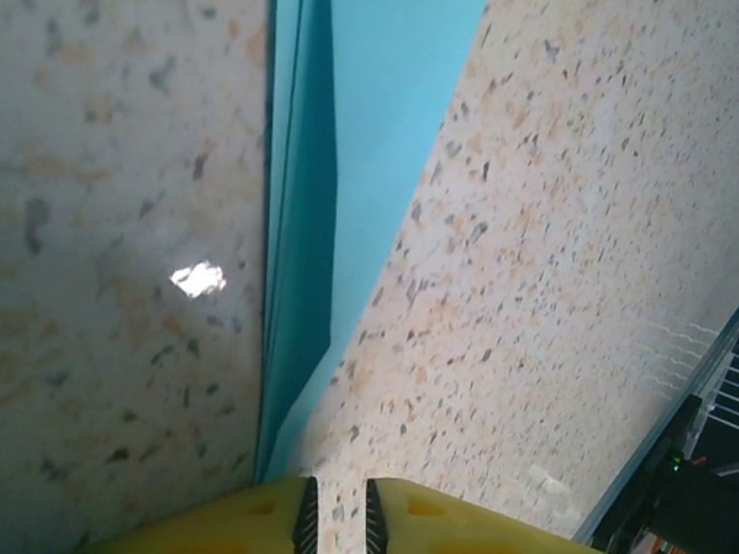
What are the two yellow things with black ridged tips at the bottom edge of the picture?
the gripper's fingers
Does point [631, 217] or point [595, 77] sit farther from the camera?
point [631, 217]
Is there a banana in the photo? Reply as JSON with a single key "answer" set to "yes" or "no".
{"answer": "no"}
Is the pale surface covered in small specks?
Yes, the pale surface is dotted with small specks.
Given 100 millimetres, is the paper at [372, 123] nearer the camera than that? Return a boolean.
true
Tell me: point [592, 340] or point [456, 182], which is nearer the camera?
point [456, 182]
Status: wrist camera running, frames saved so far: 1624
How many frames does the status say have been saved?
1624 frames
